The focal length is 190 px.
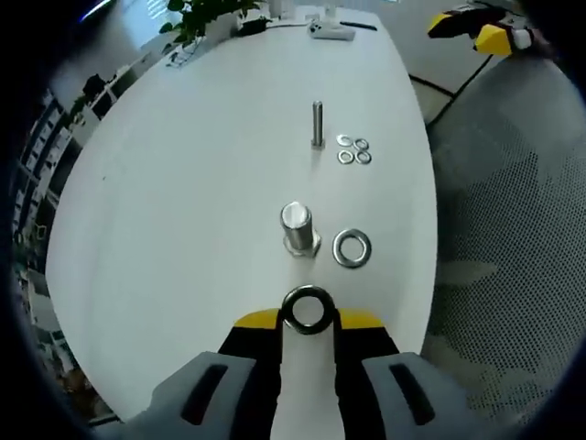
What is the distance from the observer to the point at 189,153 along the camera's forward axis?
227 millimetres

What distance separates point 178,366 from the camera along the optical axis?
0.444ft

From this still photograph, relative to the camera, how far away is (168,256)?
7.04 inches

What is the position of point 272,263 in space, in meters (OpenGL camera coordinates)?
(-0.030, -0.037, -0.173)

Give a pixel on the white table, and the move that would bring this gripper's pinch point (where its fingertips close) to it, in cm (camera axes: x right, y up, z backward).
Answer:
(183, 201), offset (-14.5, 7.7, -7.7)

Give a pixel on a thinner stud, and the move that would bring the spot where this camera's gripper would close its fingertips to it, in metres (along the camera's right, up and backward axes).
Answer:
(316, 124), offset (0.014, 0.152, -0.056)

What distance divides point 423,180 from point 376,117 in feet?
0.367

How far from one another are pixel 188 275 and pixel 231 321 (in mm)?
67

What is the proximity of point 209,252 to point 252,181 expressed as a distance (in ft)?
0.289

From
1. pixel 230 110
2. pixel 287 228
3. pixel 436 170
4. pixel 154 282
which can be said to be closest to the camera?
pixel 287 228

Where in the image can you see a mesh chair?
[512,229]

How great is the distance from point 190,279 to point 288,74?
36.5 cm

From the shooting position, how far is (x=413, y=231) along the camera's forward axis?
17.6cm

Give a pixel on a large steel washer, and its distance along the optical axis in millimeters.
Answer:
[307,310], 158 millimeters

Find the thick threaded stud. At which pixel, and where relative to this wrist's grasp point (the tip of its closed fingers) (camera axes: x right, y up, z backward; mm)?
[299,229], offset (-1, 47, 8)

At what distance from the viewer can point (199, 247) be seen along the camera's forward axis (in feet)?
0.594

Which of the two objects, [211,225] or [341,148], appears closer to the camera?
[211,225]

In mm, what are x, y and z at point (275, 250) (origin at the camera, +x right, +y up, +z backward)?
(-28, -25, -177)

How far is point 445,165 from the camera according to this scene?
0.201 m

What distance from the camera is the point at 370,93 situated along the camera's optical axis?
255 mm

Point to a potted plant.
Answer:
(206, 14)

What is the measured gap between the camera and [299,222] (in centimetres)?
11.3

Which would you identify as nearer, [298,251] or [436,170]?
[298,251]
